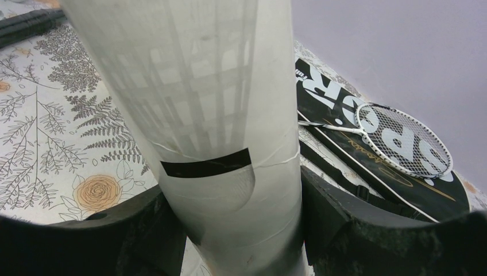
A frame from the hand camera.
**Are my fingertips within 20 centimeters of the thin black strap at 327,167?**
no

